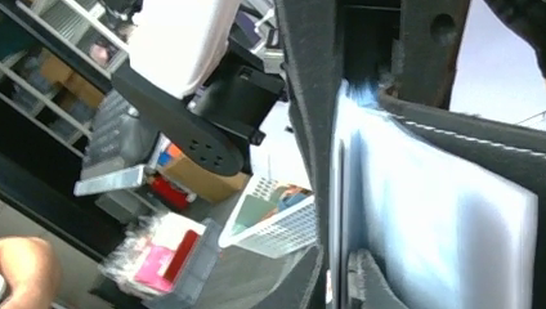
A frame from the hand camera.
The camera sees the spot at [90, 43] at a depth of 452.3 cm.
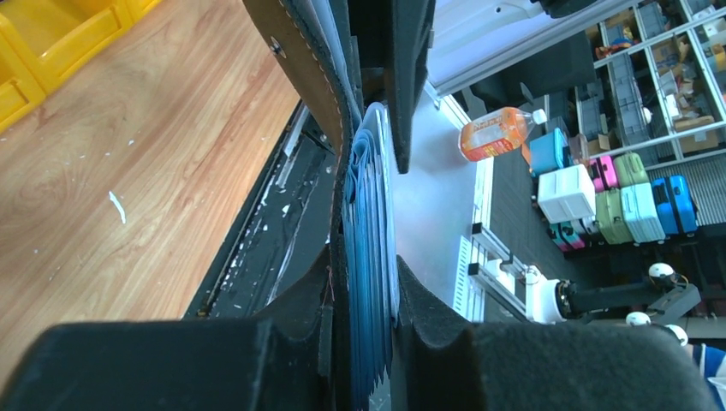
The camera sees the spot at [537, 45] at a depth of 77.9 cm.
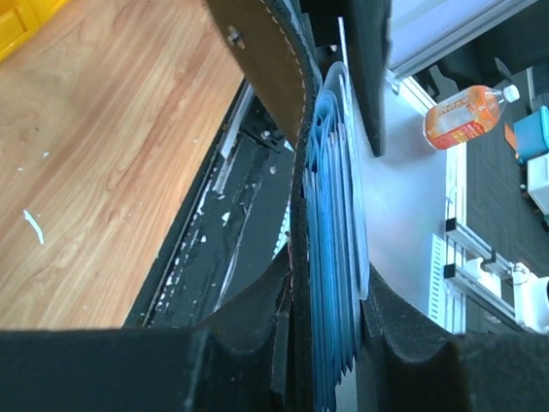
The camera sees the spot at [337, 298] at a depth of 9.9 cm.
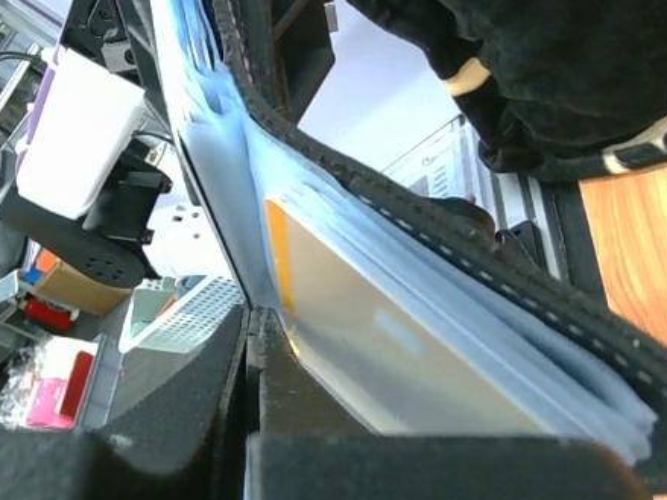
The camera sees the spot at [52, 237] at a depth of 47.8 cm.
